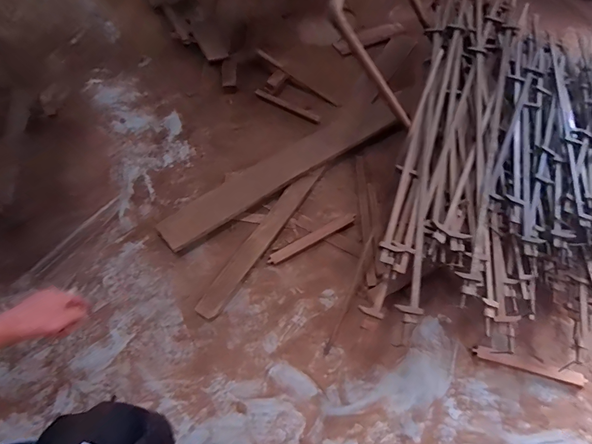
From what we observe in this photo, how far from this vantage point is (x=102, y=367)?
3.937ft

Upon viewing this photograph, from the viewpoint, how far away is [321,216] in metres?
1.53

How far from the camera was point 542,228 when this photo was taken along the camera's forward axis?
1.22m

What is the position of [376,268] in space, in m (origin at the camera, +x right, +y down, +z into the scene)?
(0.324, 0.189, 1.393)

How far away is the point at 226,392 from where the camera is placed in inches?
47.13

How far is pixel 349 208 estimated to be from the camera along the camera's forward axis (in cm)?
156.2

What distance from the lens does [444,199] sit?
1.22 metres

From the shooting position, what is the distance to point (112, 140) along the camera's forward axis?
1648 mm

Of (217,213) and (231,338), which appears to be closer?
(231,338)

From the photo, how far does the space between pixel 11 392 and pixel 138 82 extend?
4.619 ft

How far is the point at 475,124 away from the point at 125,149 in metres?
1.48

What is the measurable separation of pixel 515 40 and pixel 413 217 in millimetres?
1040

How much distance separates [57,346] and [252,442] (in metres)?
0.74

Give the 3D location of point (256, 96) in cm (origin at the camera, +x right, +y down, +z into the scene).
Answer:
(-19.4, -62.2, 180.0)

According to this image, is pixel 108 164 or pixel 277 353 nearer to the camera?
pixel 277 353

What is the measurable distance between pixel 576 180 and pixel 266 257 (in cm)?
121.2

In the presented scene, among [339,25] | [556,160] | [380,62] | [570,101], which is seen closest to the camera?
[339,25]

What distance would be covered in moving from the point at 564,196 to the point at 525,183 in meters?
0.15

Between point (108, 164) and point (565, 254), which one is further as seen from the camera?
point (108, 164)

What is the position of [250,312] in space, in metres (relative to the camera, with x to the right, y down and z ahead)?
(-0.173, 0.347, 1.335)

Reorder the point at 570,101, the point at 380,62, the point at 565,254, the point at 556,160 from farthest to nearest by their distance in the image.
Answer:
the point at 380,62
the point at 570,101
the point at 556,160
the point at 565,254

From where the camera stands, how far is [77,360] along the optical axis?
3.956ft

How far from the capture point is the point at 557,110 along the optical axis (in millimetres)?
1415
